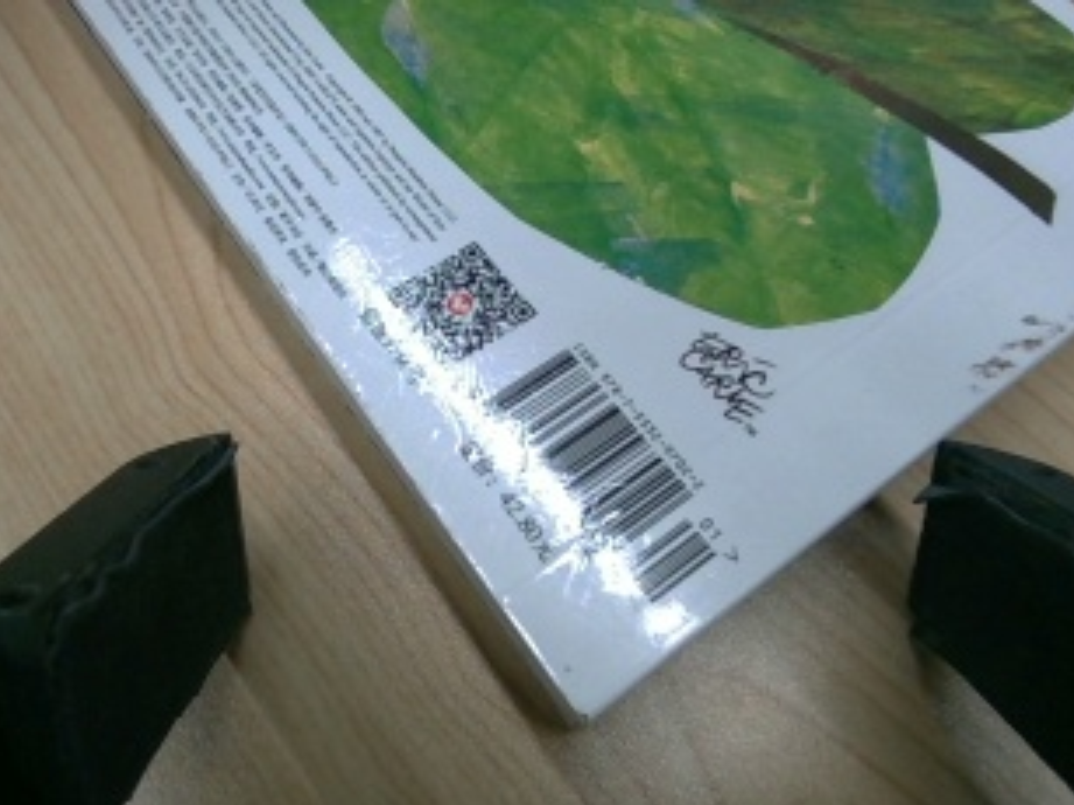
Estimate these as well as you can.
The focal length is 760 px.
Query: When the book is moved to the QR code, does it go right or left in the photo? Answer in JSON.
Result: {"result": "left"}
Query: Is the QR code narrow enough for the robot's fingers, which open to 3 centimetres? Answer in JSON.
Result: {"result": true}
